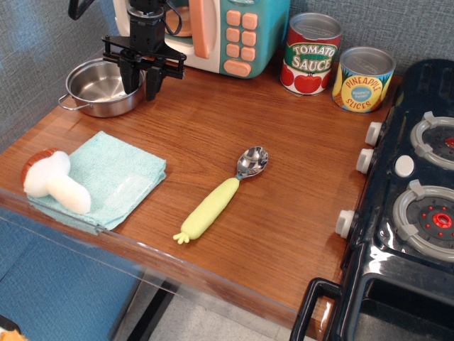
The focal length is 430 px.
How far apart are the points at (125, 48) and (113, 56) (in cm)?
2.5
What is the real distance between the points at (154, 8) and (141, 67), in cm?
8.0
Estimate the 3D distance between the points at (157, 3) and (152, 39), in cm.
3.9
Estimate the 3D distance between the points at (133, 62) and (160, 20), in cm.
6.0
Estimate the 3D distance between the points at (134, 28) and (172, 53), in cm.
5.2
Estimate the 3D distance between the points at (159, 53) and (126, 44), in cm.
4.2
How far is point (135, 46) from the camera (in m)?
0.501
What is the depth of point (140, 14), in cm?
47.1
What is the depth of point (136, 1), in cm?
46.6
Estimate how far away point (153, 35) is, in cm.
48.9
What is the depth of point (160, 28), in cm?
50.8
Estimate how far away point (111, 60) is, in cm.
52.8
